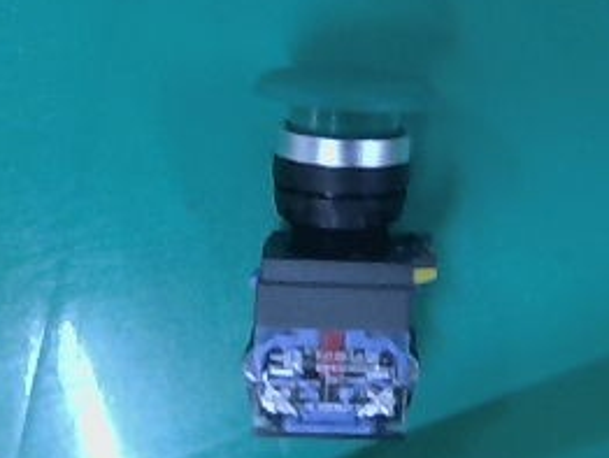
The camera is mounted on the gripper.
I want to know how far the spot at 87,449 is from the camera.
1) 14.8cm 2) 8.3cm 3) 4.6cm 4) 26.6cm
=> 4
distance from camera to the spot at 512,45?
1) 7.3cm 2) 24.3cm 3) 13.3cm
=> 2
Give me the depth of the spot at 282,384.
1) 23.0cm 2) 13.9cm
=> 1
Quick one: depth of the spot at 135,245?
1) 242.8cm 2) 114.8cm 3) 25.7cm 4) 54.3cm
=> 3
